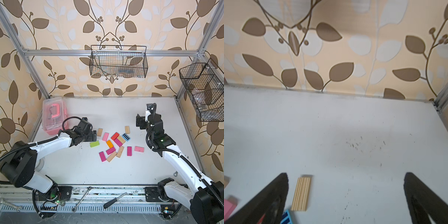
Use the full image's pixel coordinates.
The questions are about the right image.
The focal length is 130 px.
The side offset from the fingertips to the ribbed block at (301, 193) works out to 10 cm to the left.
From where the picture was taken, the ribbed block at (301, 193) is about 29 cm away.
